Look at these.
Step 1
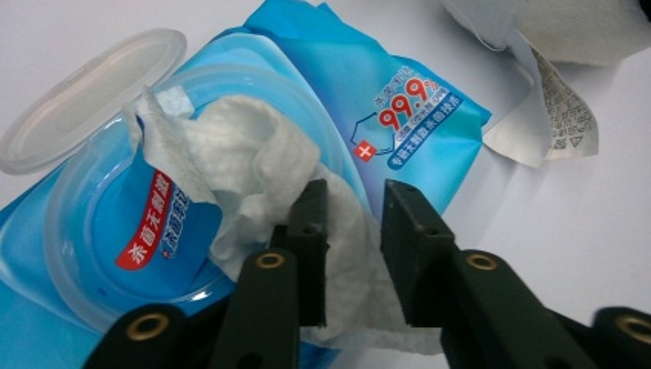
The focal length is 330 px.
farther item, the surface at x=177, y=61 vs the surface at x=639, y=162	the surface at x=177, y=61
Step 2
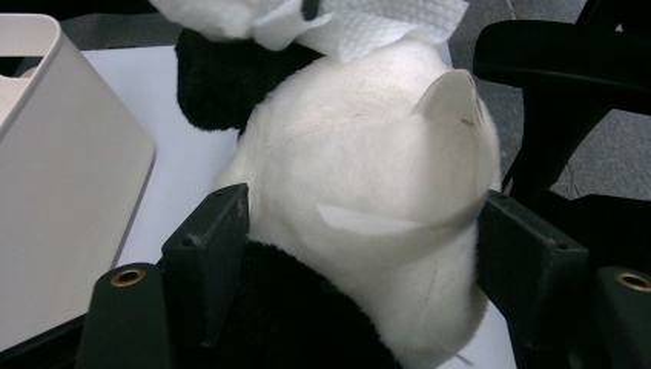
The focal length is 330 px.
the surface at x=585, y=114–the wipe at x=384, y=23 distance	37.1 cm
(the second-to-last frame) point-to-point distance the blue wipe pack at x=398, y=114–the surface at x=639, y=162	15.2 cm
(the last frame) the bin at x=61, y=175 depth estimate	23.9 cm
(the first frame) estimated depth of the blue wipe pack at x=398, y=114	12.5 cm
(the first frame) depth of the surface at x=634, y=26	15.4 cm
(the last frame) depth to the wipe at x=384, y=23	9.7 cm
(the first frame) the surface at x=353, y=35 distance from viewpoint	13.3 cm
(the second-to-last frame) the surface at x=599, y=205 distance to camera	17.1 cm
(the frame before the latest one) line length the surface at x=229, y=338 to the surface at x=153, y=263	7.0 cm
